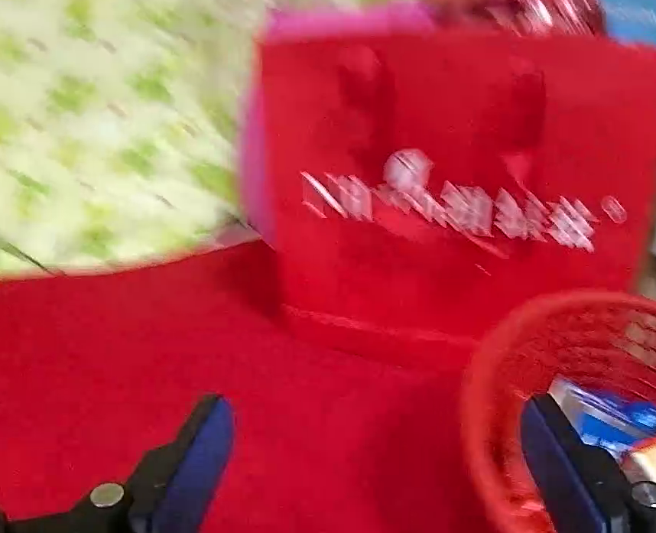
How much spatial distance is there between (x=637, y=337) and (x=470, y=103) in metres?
0.235

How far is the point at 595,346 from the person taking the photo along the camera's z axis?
342 millimetres

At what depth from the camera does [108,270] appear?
0.806 metres

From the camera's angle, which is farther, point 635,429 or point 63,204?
point 63,204

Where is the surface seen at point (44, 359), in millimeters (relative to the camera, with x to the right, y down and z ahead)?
(-427, 133, 602)

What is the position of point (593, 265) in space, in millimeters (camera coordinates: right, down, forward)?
(224, -2, 354)

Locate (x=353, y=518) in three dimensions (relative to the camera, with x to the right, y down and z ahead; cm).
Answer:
(1.7, 20.5, 34.6)

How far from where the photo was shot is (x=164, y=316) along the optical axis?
2.125 feet

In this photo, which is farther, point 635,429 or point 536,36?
point 536,36

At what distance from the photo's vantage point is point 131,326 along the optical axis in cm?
63.8

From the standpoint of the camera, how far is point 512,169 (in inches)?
13.32

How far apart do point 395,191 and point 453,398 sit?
0.209 metres

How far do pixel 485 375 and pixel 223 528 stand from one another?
25.5 centimetres

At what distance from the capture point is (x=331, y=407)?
0.455 metres

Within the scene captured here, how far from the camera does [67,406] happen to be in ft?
1.676

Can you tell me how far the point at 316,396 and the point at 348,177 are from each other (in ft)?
0.729

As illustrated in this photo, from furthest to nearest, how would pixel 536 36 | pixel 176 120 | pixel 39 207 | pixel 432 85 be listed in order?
pixel 176 120
pixel 39 207
pixel 432 85
pixel 536 36

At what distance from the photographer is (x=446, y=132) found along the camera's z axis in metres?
0.359

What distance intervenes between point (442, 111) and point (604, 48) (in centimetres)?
13.8

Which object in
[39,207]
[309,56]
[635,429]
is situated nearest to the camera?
[635,429]

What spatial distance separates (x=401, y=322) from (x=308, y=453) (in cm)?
16.1

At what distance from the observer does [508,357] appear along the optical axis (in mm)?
307

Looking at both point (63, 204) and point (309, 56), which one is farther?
point (63, 204)
